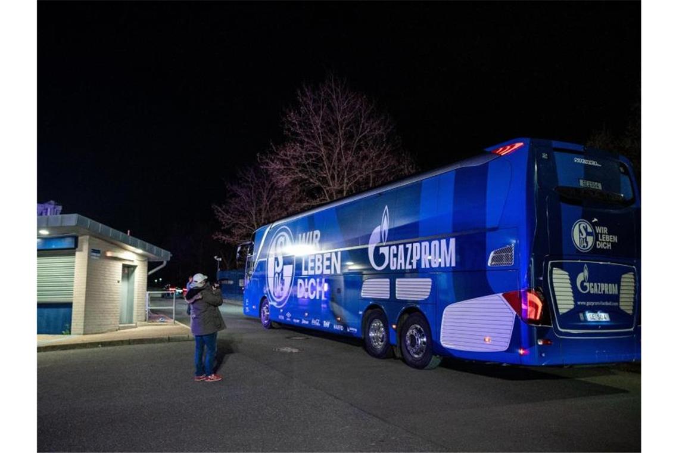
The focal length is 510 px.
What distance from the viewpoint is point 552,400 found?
715cm

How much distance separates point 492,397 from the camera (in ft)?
24.1

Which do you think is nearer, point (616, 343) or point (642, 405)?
point (642, 405)

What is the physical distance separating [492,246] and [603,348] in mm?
2239

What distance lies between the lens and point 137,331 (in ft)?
53.9

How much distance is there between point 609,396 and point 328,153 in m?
22.8

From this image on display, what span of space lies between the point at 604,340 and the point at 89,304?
45.2 ft

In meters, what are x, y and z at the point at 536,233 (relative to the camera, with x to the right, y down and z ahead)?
(2.89, 0.10, 7.42)

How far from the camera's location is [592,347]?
760 cm

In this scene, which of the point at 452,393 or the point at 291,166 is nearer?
the point at 452,393

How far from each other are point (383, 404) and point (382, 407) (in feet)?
0.58

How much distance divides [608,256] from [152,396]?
729 cm

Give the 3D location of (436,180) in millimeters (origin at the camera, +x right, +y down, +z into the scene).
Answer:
(1865, -884, 9680)

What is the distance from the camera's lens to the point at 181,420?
19.8ft

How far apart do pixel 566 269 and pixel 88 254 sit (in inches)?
522

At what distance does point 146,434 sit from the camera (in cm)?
545

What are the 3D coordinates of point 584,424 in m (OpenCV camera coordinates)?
(2.85, 2.30, 5.88)

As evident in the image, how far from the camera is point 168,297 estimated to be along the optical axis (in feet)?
191

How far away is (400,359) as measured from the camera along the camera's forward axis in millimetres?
11016

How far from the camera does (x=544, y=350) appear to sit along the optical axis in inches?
286

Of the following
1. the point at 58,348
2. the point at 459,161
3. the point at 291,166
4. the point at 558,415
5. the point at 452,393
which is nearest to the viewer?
the point at 558,415

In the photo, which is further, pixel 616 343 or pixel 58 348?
pixel 58 348

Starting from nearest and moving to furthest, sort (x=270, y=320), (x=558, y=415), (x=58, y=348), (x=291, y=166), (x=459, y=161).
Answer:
(x=558, y=415) → (x=459, y=161) → (x=58, y=348) → (x=270, y=320) → (x=291, y=166)
